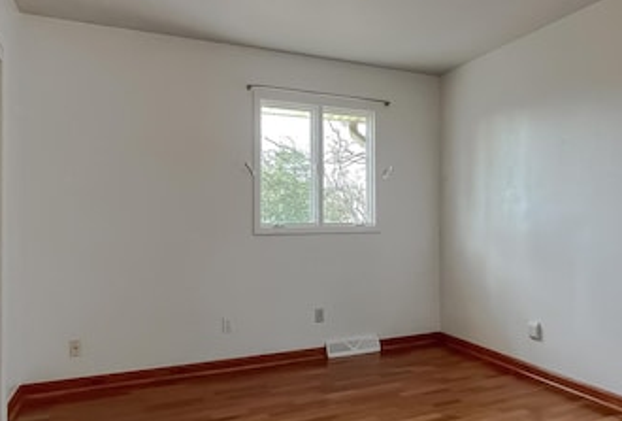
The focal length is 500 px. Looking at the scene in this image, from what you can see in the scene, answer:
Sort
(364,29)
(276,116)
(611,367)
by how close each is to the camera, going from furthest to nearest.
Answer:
(276,116), (364,29), (611,367)

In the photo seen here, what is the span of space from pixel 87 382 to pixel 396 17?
3.45m

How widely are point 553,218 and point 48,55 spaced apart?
3.84m

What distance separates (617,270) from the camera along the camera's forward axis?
9.60 ft

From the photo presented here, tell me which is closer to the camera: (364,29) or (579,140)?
(579,140)

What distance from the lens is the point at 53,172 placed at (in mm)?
4023

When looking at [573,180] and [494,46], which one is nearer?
[573,180]

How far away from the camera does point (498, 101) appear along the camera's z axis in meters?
4.14

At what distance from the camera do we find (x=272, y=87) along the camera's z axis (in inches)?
177

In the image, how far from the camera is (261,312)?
4410 mm

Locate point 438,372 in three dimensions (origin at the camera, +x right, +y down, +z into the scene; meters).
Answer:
(1.05, 1.32, 3.90)

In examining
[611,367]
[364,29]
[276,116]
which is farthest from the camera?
[276,116]

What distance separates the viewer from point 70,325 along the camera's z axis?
401 cm

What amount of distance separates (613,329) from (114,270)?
361 centimetres

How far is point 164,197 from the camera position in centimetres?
424

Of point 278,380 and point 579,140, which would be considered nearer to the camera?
point 579,140

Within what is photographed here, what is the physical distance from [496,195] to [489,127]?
62cm

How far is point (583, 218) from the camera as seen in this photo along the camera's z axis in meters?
3.22

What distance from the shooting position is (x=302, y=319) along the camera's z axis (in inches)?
178

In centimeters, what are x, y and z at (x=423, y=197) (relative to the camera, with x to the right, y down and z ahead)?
(117, -13, 495)

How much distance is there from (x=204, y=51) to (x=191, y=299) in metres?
2.00

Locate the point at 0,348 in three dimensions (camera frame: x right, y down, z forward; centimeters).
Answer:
(-171, 80, 327)

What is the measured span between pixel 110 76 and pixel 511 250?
340cm
